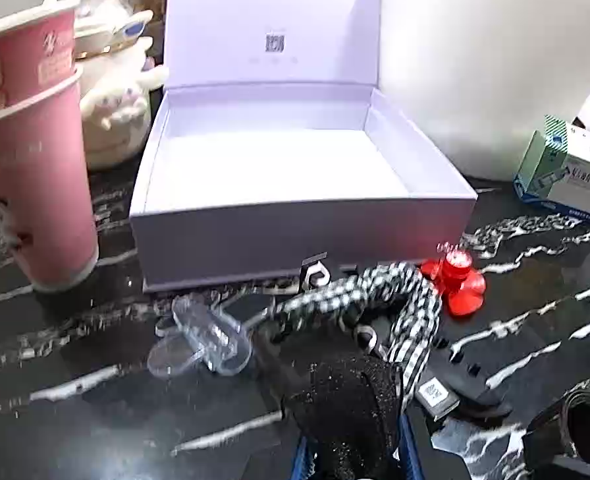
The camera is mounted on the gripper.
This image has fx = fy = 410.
Question: Which is the more faraway one, the spot at (378, 163) or the spot at (192, 463)?
Answer: spot at (378, 163)

Question: I need to know which of the spot at (253, 448) and the spot at (209, 39) is farther from the camera.
Answer: spot at (209, 39)

Question: Work out whether the spot at (99, 423) or the spot at (282, 35) is the more distant one.
Answer: spot at (282, 35)

Question: Compute the depth of the spot at (396, 25) in camera coordinates. Use cm. Number only.
Answer: 38

Question: Let me check the distance from the spot at (253, 448) to the spot at (99, 423). Use cm. Number only.
Answer: 8

